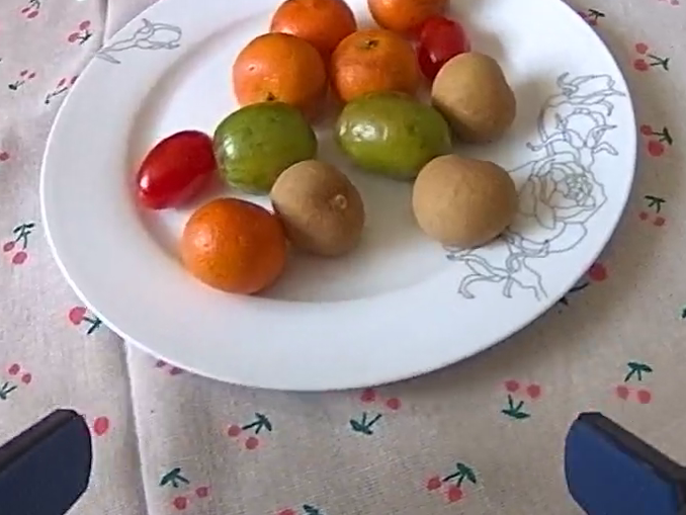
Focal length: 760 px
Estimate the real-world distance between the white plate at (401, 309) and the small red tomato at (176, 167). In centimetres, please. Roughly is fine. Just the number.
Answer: 9
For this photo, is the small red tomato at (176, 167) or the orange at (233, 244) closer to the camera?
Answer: orange
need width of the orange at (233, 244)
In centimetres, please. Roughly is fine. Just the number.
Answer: 3
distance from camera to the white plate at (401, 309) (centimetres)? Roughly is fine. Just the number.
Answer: 21
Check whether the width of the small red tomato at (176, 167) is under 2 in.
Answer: yes
